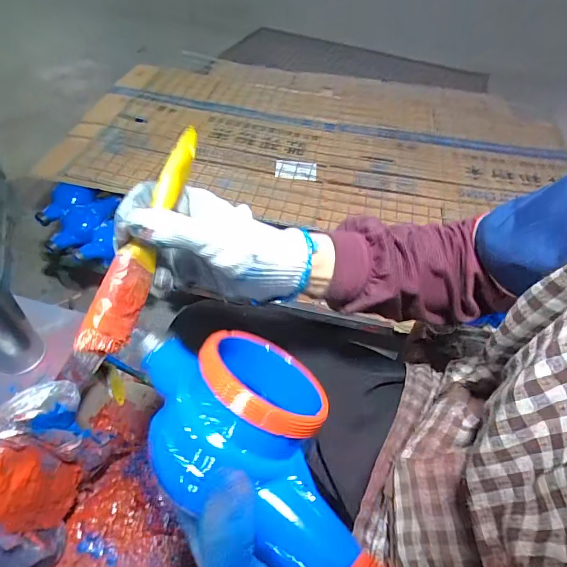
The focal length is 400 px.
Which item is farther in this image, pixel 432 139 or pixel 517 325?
pixel 432 139

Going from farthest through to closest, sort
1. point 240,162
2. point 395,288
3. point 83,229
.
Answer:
point 240,162, point 83,229, point 395,288

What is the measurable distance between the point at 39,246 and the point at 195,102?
602mm

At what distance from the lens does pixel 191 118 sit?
1143mm

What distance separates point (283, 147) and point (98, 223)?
0.51 m

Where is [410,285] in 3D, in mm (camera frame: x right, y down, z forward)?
(112, 2, 352)

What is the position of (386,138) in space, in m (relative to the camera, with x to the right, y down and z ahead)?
(0.296, -0.415, 1.134)

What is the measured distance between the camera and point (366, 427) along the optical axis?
0.43 metres

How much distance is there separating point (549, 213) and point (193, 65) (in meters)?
1.39

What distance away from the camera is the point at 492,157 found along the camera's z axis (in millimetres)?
1085

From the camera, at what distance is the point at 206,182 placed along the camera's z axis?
37.62 inches

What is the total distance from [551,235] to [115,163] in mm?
921

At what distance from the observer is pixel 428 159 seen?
1.06 meters

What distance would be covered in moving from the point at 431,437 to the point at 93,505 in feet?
1.85

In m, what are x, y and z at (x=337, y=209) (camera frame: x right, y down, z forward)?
(0.125, -0.172, 0.920)

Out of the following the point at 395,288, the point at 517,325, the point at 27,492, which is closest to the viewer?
the point at 517,325

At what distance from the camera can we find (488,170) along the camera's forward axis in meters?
1.06

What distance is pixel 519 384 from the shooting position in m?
0.26

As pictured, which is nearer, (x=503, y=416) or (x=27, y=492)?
(x=503, y=416)

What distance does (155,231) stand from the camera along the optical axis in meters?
0.25

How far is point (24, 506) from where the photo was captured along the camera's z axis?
502mm

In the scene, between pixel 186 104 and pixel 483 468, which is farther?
pixel 186 104

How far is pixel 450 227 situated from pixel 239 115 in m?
0.93
